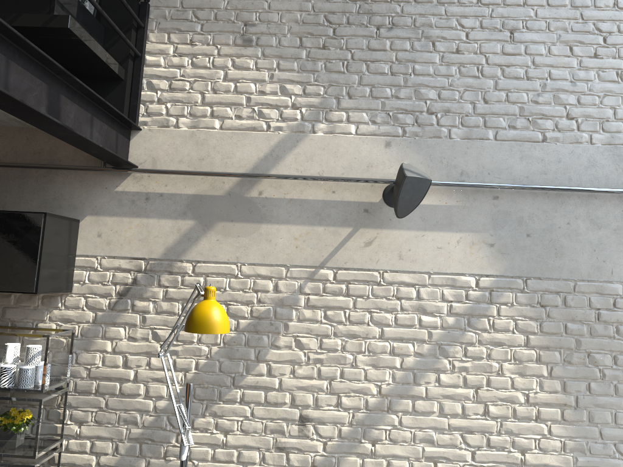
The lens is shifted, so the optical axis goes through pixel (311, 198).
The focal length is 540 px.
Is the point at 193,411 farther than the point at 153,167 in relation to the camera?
No

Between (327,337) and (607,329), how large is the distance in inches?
61.2

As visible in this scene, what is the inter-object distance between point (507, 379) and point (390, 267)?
0.88 metres

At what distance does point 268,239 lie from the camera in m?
3.12

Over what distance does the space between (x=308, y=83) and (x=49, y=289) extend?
185 centimetres

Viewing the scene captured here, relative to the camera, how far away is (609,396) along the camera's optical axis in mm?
2939

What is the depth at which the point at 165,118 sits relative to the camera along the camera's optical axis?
3.24 m

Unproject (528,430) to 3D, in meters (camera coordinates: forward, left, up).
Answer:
(2.92, -1.18, -1.26)

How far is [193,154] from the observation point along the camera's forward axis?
3.21 meters

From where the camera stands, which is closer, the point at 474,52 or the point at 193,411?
the point at 193,411

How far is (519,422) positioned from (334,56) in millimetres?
2331

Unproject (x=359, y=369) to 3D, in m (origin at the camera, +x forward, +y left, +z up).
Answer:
(3.00, -0.27, -0.95)

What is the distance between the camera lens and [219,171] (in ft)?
10.3

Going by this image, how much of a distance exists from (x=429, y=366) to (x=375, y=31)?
6.53 feet

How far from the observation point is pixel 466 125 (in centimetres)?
318

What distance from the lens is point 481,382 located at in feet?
9.72

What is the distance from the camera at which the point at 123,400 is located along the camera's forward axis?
3018mm

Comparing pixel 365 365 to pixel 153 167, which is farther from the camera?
pixel 153 167

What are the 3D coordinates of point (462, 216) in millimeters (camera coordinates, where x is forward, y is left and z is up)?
(3100, -867, -102)

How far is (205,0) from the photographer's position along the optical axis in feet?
11.0

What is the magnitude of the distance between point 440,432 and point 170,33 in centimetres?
282
